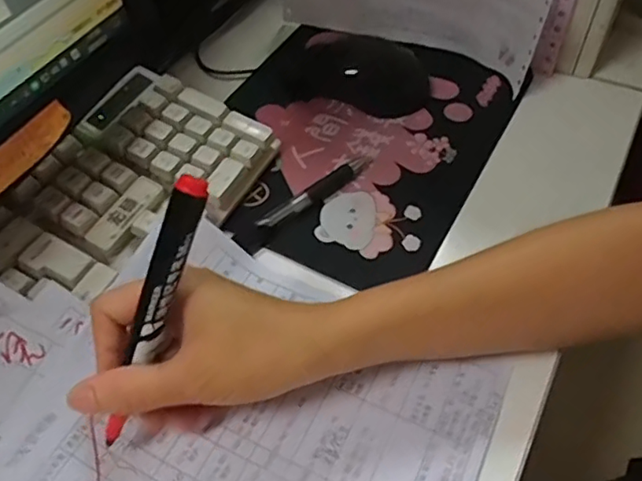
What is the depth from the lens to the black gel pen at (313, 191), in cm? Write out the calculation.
Edge pixels: (266, 227), (370, 157)
True span across the view ~ 8.5 cm
Span in pixels = sqrt((370 - 266)**2 + (227 - 157)**2) = 125 px
Focal length ~ 580 px
Distance = focal length * true span / span in pixels = 580 * 8.5 / 125 = 39.4 cm
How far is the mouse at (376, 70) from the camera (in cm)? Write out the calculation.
Edge pixels: (306, 49), (430, 90)
True span across the view ~ 10.3 cm
Span in pixels = sqrt((430 - 306)**2 + (90 - 49)**2) = 131 px
Distance = focal length * true span / span in pixels = 580 * 10.3 / 131 = 45.6 cm
